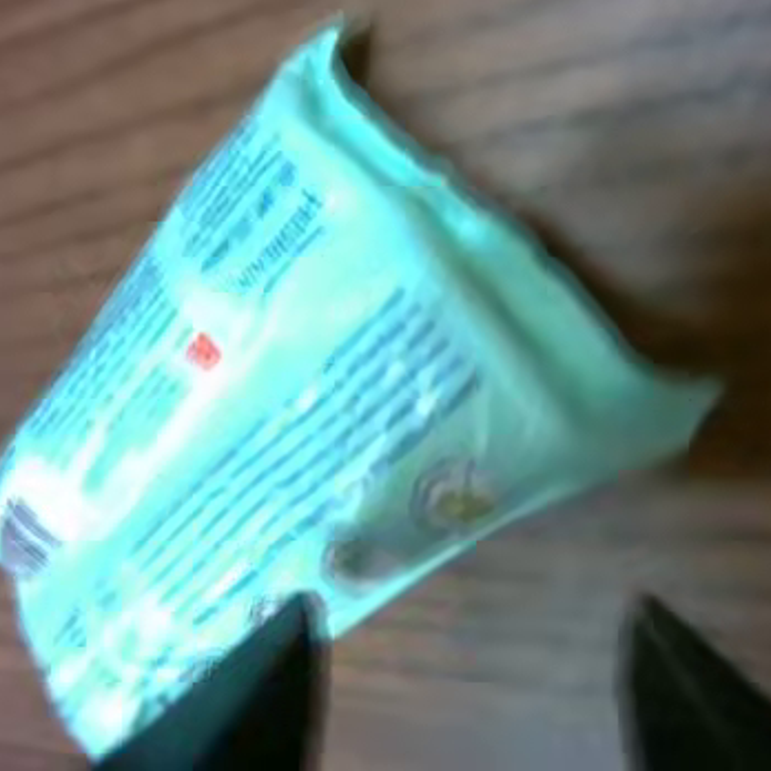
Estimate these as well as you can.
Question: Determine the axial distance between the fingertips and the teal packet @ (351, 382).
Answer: Counting only the direction the gripper points, the teal packet @ (351, 382) is ahead of the jaw tips by 1.7 centimetres.

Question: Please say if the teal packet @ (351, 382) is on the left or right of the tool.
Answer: Compared with the jaws, the teal packet @ (351, 382) is off to the left.

